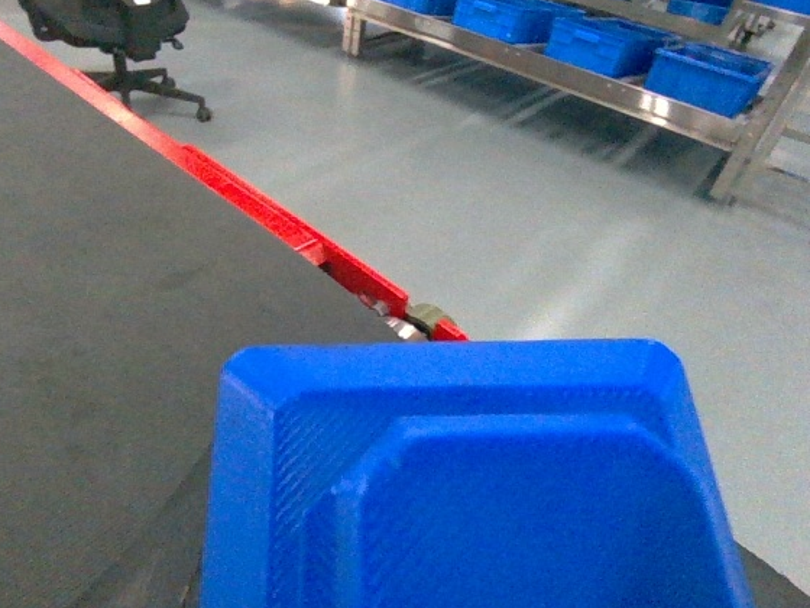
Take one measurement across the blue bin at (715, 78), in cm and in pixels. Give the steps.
Physical size: about 37.7 cm
Endpoints: (655, 58), (757, 92)
Size in pixels = sqrt((757 - 655)^2 + (92 - 58)^2) = 108 px
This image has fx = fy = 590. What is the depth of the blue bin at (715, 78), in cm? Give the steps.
Depth = focal length * physical size / size in pixels = 590 * 37.7 / 108 = 206.0 cm
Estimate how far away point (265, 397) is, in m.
0.070
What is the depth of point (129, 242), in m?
0.506
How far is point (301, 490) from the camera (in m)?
0.062
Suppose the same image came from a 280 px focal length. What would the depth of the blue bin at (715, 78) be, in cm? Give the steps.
Depth = focal length * physical size / size in pixels = 280 * 37.7 / 108 = 97.7 cm
